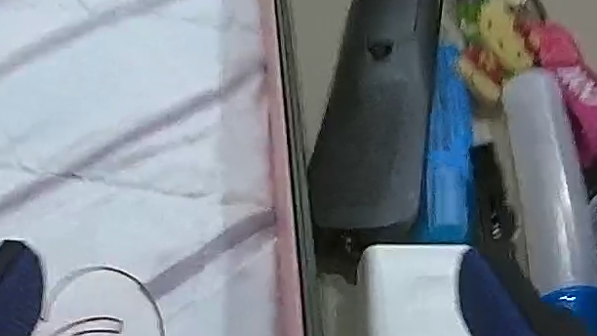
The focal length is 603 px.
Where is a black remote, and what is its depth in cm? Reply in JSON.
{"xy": [379, 117], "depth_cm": 22.7}
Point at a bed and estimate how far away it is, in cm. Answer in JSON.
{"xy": [83, 144], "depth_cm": 24.2}
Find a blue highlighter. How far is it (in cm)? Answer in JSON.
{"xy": [451, 155], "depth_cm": 21.3}
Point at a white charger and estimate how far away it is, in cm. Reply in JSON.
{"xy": [420, 333], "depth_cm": 16.4}
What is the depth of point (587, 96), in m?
0.230
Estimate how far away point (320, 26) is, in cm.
28.3
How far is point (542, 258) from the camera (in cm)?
18.5
